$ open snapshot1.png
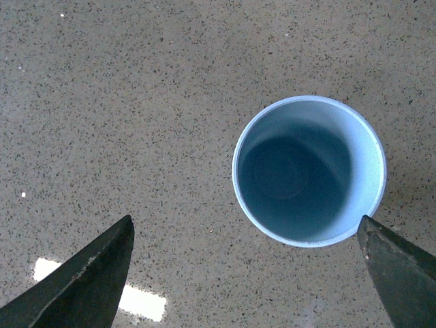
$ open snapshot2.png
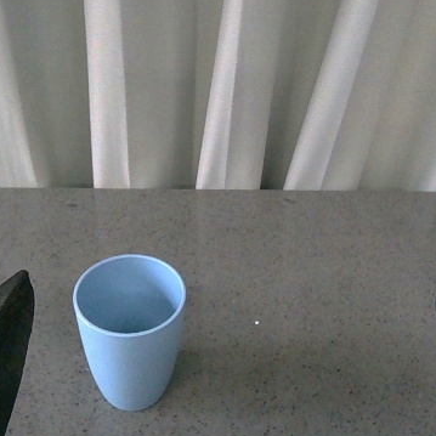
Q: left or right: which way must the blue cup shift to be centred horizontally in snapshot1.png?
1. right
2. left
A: 2.
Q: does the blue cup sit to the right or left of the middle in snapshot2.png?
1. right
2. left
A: 2.
